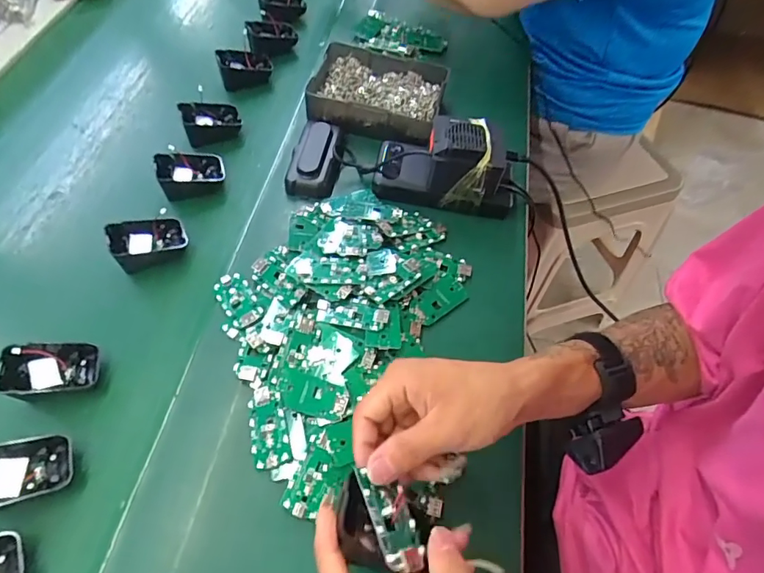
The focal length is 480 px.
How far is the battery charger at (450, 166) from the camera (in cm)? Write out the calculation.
Opposite edges: (373, 174), (509, 174)
Physical size: about 14.6 cm
Size in pixels = 509 - 373 = 136 px
Depth = focal length * physical size / size in pixels = 480 * 14.6 / 136 = 51.5 cm
